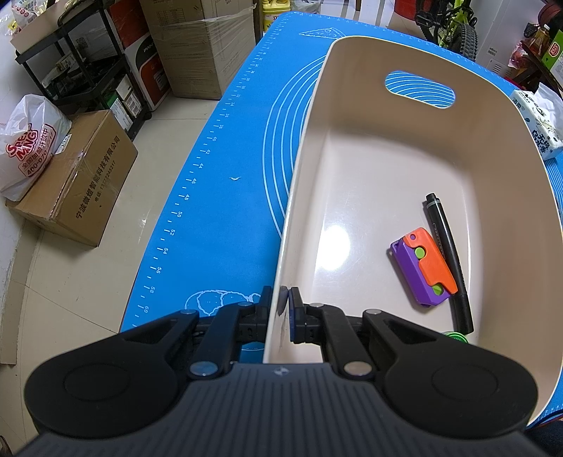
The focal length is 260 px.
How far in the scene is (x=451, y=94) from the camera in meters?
0.335

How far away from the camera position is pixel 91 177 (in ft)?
2.112

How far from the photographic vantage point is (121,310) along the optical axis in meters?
0.662

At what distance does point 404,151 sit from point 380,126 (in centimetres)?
4.2

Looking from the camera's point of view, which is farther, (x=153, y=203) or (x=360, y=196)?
(x=153, y=203)

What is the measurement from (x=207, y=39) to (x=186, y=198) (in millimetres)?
763

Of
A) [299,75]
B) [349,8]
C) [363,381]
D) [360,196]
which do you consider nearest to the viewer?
[363,381]

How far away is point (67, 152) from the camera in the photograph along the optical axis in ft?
1.974

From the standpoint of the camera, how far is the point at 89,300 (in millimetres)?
667

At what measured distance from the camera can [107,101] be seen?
2.242 feet

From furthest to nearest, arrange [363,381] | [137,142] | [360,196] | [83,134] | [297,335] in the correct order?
[137,142] > [83,134] > [360,196] > [297,335] > [363,381]

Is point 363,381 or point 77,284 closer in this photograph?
point 363,381

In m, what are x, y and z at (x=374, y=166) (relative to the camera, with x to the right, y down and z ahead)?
(0.101, -0.070, 0.273)

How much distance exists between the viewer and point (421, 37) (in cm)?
134.1

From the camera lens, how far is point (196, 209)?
0.828 feet

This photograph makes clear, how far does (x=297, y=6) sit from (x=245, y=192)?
1615 mm

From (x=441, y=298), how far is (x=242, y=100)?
0.324 meters

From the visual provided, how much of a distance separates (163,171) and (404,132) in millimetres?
805

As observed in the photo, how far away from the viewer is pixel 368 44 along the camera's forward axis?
193mm

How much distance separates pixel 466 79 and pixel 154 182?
896mm

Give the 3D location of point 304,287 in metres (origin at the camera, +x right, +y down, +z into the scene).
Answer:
(0.018, 0.049, 0.222)

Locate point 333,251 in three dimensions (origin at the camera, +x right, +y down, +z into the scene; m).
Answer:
(0.045, 0.020, 0.237)

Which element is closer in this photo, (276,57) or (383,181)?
(383,181)
